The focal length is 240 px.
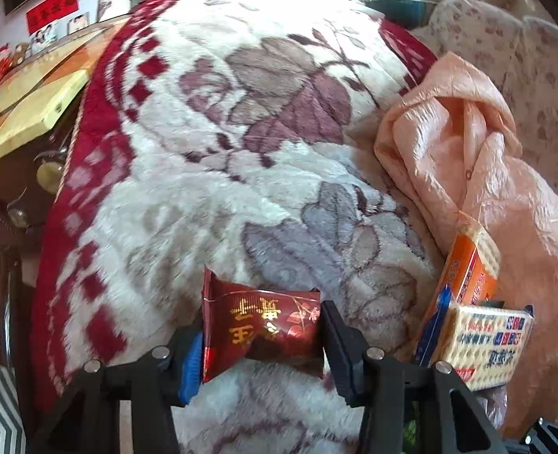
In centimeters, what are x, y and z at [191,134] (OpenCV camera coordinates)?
(-7.9, -8.6, 20.1)

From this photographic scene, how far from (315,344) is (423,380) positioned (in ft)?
0.16

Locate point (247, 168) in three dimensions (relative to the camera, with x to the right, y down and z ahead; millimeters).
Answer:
(-24, -47, 187)

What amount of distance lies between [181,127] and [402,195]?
0.22 metres

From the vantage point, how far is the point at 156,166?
17.6cm

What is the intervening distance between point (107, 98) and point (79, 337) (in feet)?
0.73

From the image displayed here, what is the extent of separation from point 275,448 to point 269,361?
5.7 cm

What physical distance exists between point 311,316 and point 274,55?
231 mm

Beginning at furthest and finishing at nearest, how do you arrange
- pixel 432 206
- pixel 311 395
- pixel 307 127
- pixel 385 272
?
pixel 307 127 > pixel 432 206 > pixel 385 272 > pixel 311 395

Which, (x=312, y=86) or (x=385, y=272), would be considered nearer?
(x=385, y=272)

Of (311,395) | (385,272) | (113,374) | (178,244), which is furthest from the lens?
(385,272)

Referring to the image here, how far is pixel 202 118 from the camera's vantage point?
0.20m

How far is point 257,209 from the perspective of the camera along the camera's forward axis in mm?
159

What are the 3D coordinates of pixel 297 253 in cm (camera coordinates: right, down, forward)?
(1.2, 1.6, 14.9)

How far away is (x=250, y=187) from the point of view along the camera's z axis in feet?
0.55

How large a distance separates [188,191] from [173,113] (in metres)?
0.10

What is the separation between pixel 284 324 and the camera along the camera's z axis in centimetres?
9.3

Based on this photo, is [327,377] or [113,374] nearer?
[113,374]

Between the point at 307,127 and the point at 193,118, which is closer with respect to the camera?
the point at 193,118

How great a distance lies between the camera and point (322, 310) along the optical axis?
0.10 m

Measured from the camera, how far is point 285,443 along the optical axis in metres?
0.09

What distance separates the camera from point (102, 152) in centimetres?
17.7

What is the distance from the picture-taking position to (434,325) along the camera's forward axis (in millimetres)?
103
